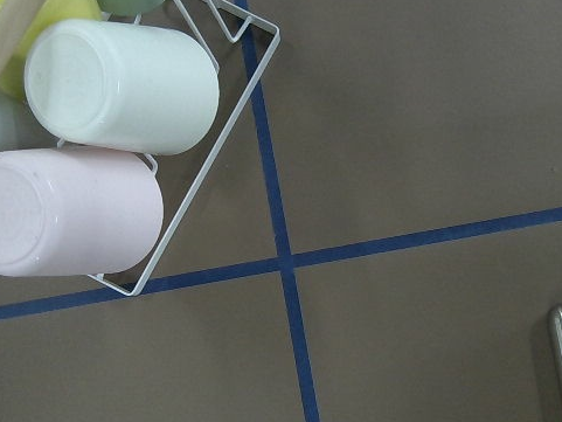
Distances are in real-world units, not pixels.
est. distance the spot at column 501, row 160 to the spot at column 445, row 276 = 9.6 cm
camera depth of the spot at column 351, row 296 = 38.7 cm
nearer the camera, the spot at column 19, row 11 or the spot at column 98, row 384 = the spot at column 19, row 11
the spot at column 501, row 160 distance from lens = 39.7 cm
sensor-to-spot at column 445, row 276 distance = 38.6 cm
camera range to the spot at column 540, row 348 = 37.5 cm
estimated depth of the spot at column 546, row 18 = 41.3 cm
